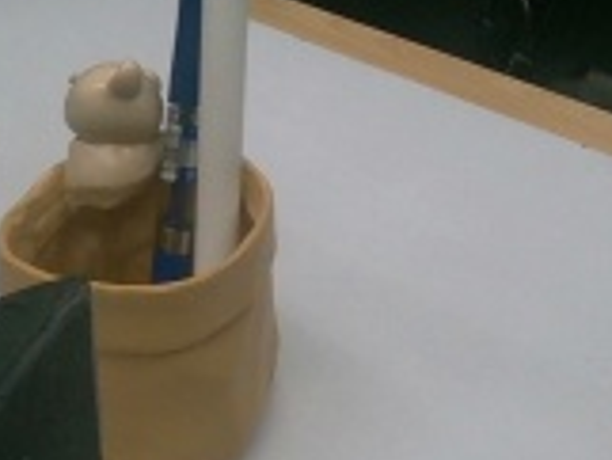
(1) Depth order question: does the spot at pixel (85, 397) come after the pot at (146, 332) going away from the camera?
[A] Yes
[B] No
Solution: B
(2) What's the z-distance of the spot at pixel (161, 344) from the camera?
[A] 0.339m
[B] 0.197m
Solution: B
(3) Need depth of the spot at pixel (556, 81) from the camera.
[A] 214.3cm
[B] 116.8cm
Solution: A
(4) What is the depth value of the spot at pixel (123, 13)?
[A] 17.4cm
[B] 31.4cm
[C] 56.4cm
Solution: C
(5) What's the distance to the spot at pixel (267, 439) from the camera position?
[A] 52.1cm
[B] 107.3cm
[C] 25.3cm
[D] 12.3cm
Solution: C
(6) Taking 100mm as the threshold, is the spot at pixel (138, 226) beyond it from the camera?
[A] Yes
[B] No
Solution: A
